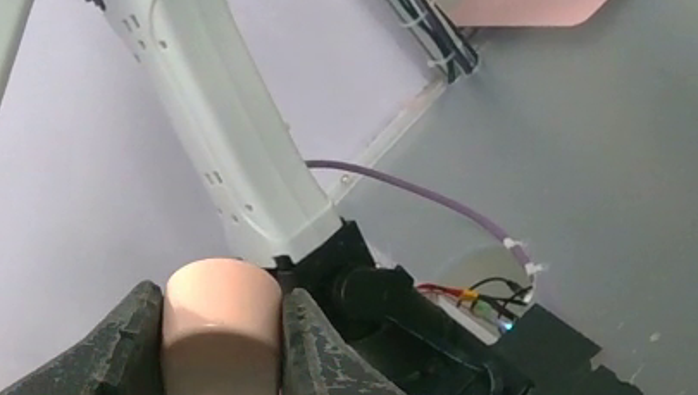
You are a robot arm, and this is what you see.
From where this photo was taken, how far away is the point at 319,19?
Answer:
29.9 inches
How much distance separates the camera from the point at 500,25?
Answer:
31.3 inches
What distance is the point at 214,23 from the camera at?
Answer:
16.5 inches
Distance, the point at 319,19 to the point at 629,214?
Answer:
14.7 inches
